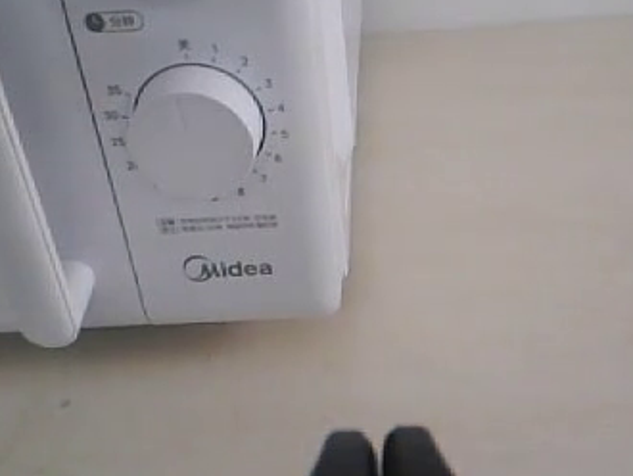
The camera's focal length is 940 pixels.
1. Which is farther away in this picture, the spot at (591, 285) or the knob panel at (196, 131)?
My answer is the spot at (591, 285).
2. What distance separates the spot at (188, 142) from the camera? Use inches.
Depth: 12.9 in.
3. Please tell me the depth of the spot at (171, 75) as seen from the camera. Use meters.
Roughly 0.322 m from the viewpoint.
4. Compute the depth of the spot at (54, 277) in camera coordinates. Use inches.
It's roughly 13.8 in from the lens.
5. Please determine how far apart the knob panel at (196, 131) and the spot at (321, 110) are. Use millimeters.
Roughly 48 mm.
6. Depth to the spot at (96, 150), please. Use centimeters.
I'd estimate 34.8 cm.
